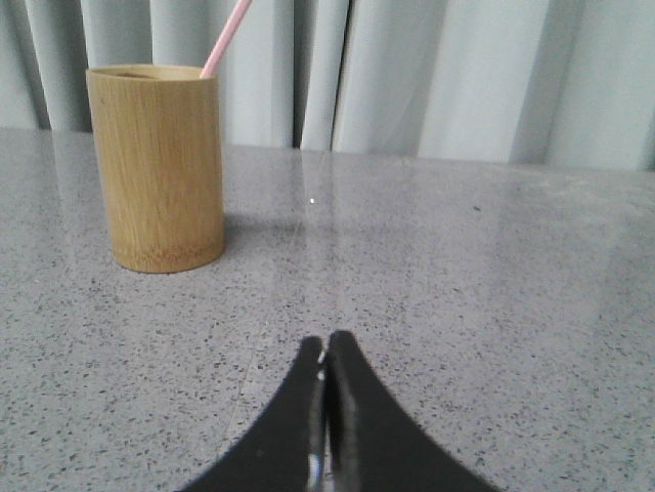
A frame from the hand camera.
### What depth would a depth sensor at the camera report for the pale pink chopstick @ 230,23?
31.5 cm

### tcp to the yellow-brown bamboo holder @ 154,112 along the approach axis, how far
20.6 cm

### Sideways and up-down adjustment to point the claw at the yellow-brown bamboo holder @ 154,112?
left by 10.5 cm and up by 3.3 cm

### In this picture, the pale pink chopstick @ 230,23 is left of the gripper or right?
left

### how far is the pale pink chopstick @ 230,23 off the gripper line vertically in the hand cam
up by 8.3 cm

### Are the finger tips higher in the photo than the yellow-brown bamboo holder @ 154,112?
no

